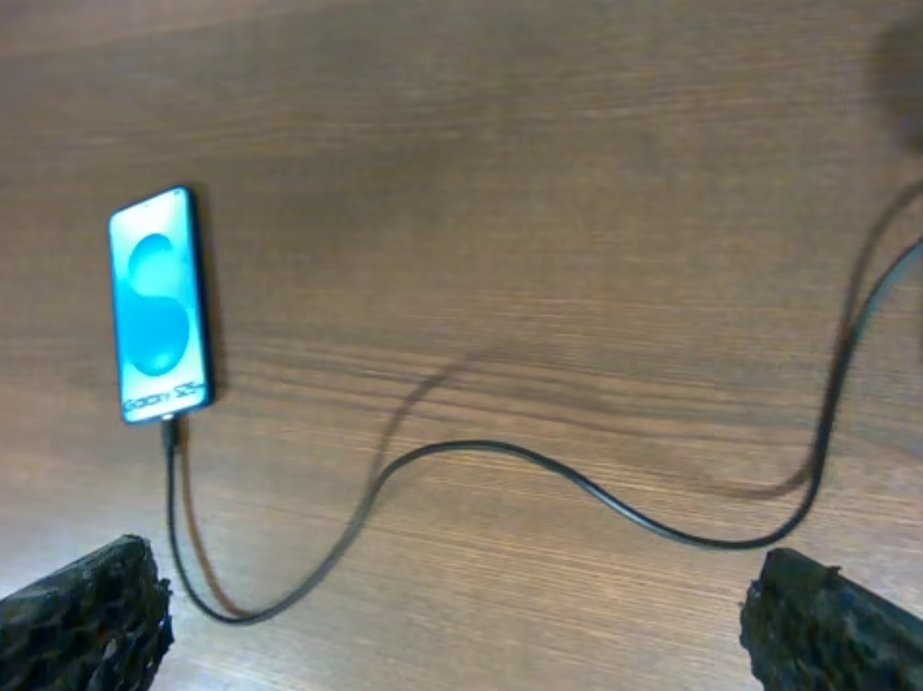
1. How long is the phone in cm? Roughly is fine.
about 16 centimeters
